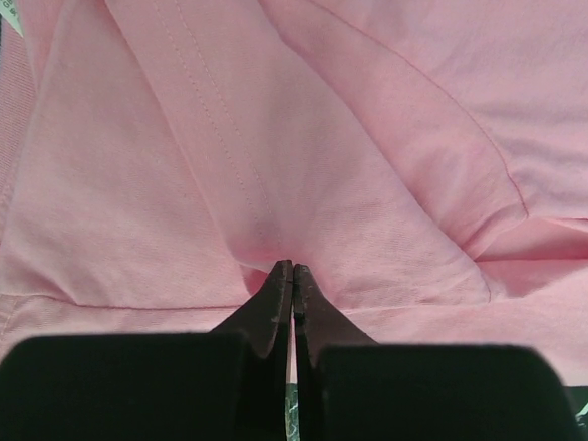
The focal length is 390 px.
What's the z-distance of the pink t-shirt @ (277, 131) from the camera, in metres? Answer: approximately 0.142 metres
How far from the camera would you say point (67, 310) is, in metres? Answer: approximately 0.159 metres
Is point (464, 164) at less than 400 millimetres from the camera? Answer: yes
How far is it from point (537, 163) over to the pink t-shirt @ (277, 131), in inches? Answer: approximately 4.5 inches
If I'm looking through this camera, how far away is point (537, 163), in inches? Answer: approximately 6.6 inches
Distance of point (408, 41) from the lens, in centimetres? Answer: approximately 14.4 centimetres
